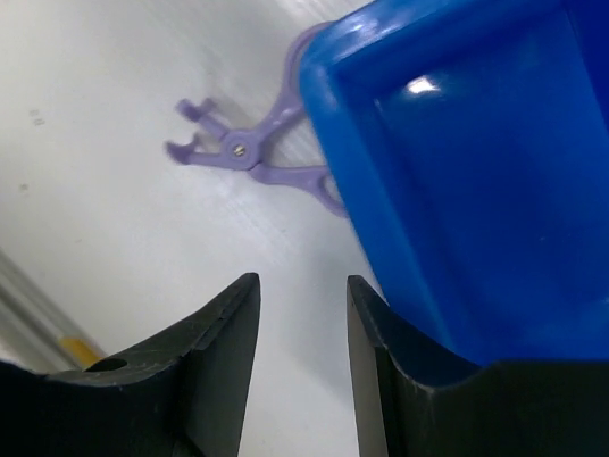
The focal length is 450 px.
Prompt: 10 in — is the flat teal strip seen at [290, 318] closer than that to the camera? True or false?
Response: I don't see a flat teal strip.

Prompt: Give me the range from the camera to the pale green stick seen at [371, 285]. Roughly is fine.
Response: No pale green stick in view, so I can't say.

